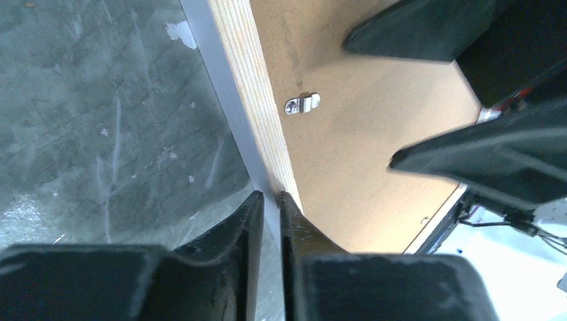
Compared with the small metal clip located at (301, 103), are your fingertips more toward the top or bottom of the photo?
bottom
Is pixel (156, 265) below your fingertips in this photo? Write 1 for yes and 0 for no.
1
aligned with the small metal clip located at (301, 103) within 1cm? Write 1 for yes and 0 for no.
0
